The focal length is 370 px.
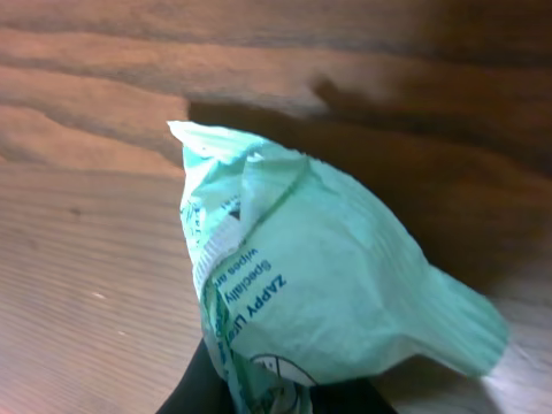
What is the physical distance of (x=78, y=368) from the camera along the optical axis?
0.17 meters

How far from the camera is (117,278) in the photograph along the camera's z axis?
0.14m

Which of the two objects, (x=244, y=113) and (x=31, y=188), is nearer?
(x=244, y=113)

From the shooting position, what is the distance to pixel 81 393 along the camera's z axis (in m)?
0.18

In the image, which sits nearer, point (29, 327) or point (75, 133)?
point (75, 133)

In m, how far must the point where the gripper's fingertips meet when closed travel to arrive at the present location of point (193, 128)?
0.06

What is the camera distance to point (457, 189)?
79 millimetres

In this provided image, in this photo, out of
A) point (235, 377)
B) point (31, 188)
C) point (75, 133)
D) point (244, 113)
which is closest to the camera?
point (235, 377)

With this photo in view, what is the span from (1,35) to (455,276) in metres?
0.15

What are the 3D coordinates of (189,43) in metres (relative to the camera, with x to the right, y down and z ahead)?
(-0.022, -0.041, 0.093)

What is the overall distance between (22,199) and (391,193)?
141 millimetres

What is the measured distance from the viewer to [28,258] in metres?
0.16

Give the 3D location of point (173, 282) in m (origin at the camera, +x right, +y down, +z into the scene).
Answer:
(-0.035, 0.025, 0.125)

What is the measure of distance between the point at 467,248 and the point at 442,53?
41mm

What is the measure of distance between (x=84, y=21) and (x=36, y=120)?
43 millimetres

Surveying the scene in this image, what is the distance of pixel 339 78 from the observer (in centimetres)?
8.1

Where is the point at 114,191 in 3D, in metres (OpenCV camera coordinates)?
(-0.054, -0.005, 0.122)

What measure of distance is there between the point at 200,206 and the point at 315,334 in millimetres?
36

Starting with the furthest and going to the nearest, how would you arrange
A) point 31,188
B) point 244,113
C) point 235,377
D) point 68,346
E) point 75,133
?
point 68,346 → point 31,188 → point 75,133 → point 244,113 → point 235,377

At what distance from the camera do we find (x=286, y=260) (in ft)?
0.22

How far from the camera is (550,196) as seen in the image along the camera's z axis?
7.3cm

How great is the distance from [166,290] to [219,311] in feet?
0.22

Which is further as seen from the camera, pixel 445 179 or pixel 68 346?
pixel 68 346

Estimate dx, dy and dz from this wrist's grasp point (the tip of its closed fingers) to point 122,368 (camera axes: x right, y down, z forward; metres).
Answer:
(-0.062, 0.035, 0.061)

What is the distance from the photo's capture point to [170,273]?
0.12 m

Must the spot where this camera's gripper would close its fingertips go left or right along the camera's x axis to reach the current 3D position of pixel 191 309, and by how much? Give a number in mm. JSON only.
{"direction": "left", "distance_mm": 25}

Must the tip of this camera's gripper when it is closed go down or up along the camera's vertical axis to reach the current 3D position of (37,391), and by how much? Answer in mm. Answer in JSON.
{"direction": "down", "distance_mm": 69}
